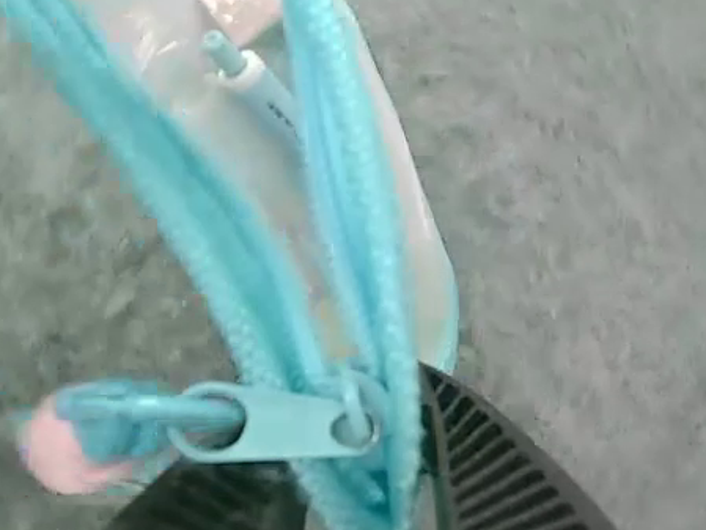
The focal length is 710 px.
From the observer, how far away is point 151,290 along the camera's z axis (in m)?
0.26

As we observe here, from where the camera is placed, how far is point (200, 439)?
0.327ft

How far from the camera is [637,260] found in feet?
1.04

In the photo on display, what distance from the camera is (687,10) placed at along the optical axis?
1.213ft

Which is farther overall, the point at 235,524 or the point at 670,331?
the point at 670,331

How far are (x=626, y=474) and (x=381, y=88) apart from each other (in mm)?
194

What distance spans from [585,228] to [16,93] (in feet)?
0.77

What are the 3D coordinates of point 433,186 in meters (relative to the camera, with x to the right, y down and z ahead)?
(0.034, -0.034, 0.301)

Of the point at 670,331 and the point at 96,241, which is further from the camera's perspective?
the point at 670,331

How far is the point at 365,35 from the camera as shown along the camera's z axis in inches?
12.31

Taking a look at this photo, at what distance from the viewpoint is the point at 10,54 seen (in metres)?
0.27

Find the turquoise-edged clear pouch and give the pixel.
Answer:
[293,175]

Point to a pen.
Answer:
(252,80)

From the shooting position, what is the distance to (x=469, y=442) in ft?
0.35

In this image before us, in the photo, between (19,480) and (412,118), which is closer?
(19,480)

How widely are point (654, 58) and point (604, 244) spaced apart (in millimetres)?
112

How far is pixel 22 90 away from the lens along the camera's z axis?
26.8 centimetres

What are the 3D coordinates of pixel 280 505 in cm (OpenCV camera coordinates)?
(-1.0, 3.4, 10.0)

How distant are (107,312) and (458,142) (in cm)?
15.8
